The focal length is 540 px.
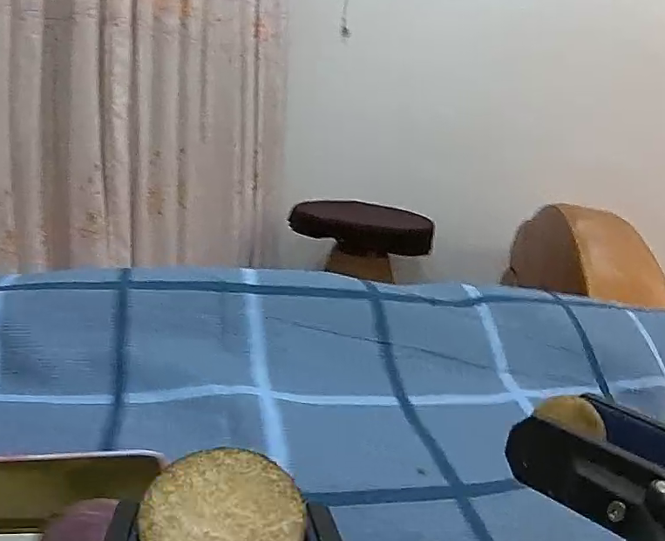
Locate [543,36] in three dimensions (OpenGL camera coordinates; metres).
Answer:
(1.043, 1.143, -2.262)

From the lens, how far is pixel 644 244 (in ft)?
4.565

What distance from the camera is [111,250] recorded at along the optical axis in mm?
1475

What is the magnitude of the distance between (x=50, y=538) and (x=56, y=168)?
4.413ft

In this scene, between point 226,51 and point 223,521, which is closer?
point 223,521

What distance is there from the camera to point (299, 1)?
2456mm

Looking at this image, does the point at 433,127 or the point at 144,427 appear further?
the point at 433,127

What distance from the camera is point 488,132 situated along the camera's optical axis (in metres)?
2.459

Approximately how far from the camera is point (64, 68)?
3.912ft

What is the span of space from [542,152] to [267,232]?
1397 mm

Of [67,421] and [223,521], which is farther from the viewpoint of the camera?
[67,421]

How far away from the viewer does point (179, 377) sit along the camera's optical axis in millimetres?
361

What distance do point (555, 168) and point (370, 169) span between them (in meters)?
0.911

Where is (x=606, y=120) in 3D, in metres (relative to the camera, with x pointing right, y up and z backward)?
(1.337, 0.766, -2.287)

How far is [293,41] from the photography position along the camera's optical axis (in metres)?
2.515

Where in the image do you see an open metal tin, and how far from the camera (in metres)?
(1, 471), 0.187 metres

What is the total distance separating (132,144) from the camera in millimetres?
1524

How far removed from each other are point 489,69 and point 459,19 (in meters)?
0.272
